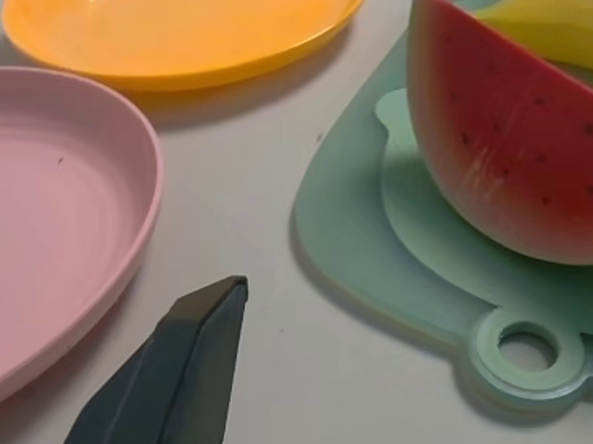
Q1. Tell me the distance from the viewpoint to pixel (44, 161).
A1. 298 mm

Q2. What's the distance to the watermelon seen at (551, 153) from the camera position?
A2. 202 mm

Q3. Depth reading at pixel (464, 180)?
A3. 233 mm

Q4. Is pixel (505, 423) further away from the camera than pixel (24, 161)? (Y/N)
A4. N

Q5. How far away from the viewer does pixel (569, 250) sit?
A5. 203 mm

